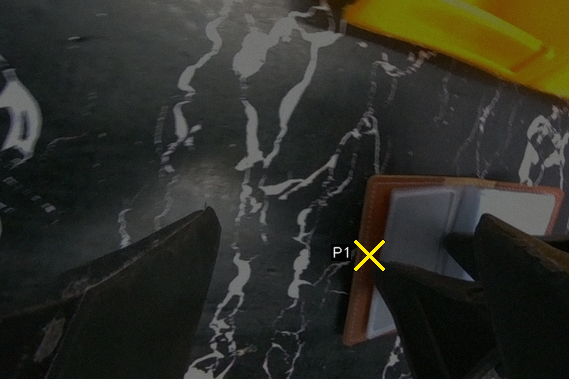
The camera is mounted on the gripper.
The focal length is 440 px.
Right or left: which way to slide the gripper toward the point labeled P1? Right
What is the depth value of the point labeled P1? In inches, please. About 10.0 in
